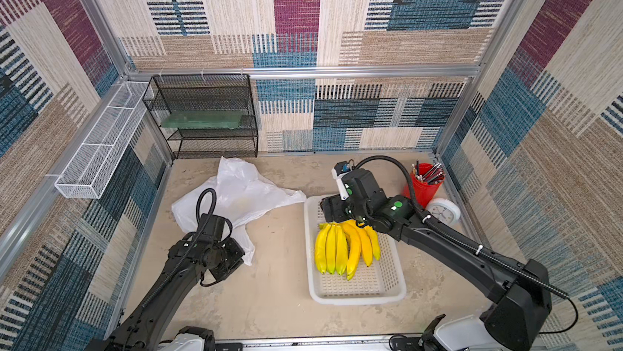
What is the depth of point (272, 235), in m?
0.987
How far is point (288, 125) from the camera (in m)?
1.164
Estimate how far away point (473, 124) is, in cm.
103.8
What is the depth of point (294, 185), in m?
1.136
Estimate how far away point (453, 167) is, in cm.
118.2
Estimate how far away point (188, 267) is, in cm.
54.7
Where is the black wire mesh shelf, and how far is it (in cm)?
(202, 116), 107.7 cm
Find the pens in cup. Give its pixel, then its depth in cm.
(436, 174), 96.5 cm
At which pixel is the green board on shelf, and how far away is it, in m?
(224, 120), 1.089 m
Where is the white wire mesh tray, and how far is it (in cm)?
(111, 146), 72.1 cm
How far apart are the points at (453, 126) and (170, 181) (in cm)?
117.7
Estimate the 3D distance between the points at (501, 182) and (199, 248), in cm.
93.4
